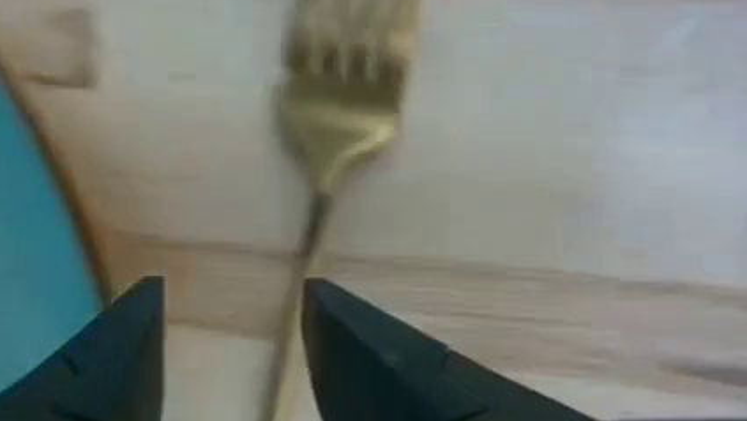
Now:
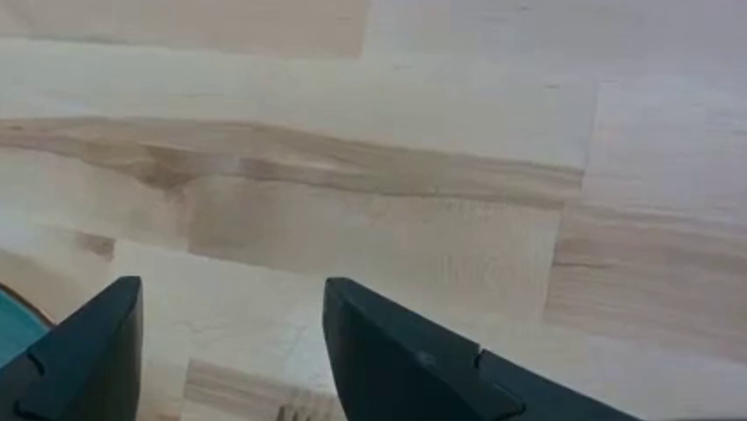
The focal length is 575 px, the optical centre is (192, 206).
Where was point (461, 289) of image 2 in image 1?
out of view
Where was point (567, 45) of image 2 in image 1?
out of view
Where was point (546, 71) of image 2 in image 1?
out of view
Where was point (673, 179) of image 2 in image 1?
out of view
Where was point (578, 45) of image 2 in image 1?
out of view
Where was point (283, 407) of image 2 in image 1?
out of view
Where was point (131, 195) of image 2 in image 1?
out of view
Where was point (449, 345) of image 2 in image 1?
on the gripper
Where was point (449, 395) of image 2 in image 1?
on the gripper
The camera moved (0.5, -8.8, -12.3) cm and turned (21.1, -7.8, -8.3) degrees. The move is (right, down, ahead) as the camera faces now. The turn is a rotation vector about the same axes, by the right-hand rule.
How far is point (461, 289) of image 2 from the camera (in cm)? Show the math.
Same point in image 1: out of view, so can't triangulate
Estimated depth ≈ 21.1 cm
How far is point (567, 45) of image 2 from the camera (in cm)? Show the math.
Same point in image 1: out of view, so can't triangulate
Estimated depth ≈ 20.2 cm
